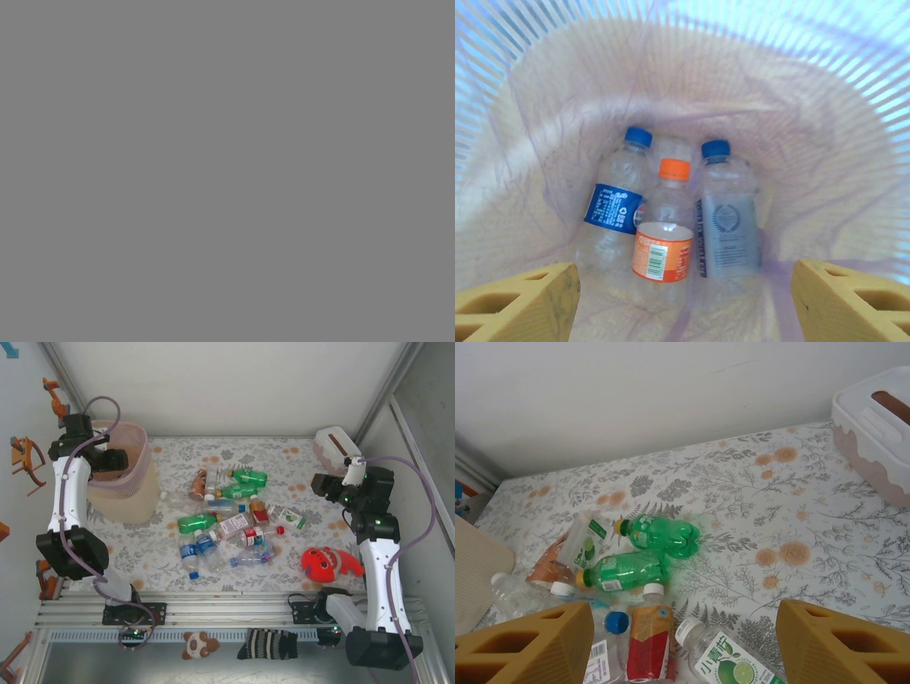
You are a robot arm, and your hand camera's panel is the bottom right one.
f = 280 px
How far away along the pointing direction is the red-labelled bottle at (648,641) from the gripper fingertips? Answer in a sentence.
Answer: For the fingertips to be even with the red-labelled bottle at (648,641), the arm must advance 172 millimeters.
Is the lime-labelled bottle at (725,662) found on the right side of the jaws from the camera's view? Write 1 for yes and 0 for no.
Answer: 1
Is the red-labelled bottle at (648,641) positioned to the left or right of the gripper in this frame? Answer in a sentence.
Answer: In this image, the red-labelled bottle at (648,641) sits on the gripper's left.
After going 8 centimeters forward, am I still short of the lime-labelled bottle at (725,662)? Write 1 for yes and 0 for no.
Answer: 1
